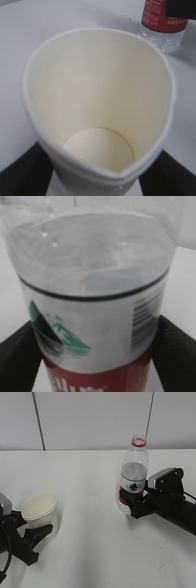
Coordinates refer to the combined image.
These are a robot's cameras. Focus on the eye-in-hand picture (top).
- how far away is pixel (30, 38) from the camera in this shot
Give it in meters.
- Estimated at 0.322 m.
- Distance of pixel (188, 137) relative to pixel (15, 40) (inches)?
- Looks like 10.9 in.
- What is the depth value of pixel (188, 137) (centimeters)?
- Approximately 21.2 cm.
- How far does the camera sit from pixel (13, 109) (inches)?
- Estimated at 8.4 in.
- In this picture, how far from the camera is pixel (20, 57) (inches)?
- Looks like 11.1 in.
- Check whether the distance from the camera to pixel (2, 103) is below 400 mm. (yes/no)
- yes
